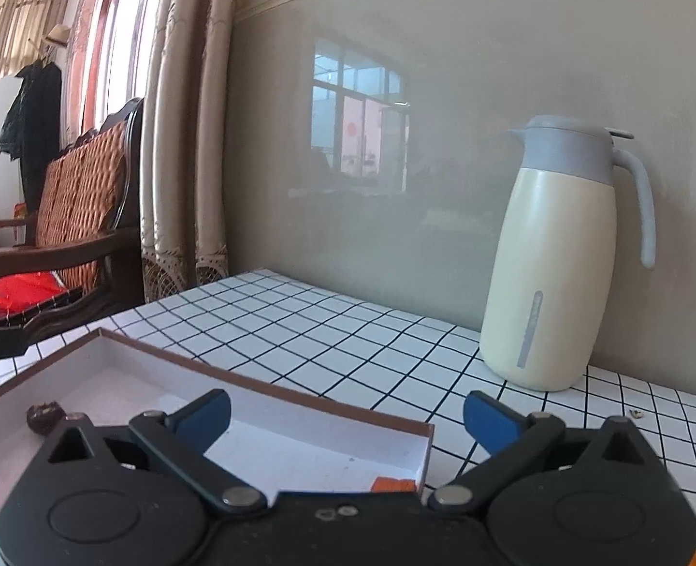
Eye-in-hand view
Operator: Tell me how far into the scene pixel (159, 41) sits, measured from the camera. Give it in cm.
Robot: Approximately 54.3cm.
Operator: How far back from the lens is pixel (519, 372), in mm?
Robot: Somewhere near 331mm.
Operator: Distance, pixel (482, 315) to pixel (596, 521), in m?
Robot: They're about 0.455m apart.
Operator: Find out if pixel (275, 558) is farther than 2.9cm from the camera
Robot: Yes.
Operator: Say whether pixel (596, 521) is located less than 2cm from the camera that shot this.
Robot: No.
